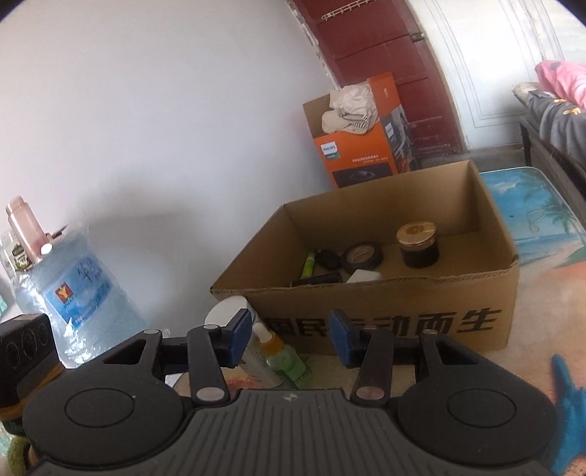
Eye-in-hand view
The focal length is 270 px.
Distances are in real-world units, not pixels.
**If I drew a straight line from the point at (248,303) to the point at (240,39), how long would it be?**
~58.2 in

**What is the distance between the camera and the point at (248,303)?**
~10.2 in

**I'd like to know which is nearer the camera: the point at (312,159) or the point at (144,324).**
the point at (144,324)

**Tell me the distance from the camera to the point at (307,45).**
~62.9 in

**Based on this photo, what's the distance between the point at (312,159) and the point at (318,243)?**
~46.6 in

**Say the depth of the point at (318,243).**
~18.3 in

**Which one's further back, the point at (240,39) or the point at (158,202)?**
the point at (240,39)

